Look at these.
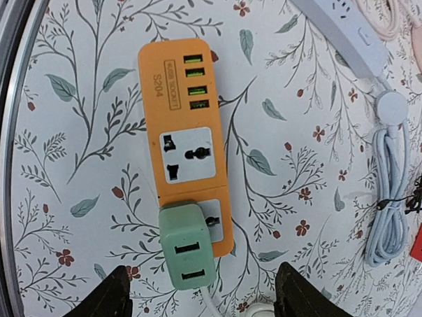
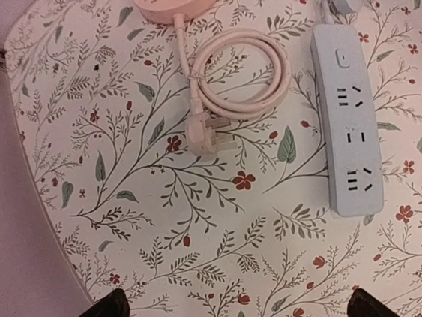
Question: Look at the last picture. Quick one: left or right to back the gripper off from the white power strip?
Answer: Left

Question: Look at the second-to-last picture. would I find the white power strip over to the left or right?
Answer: Right

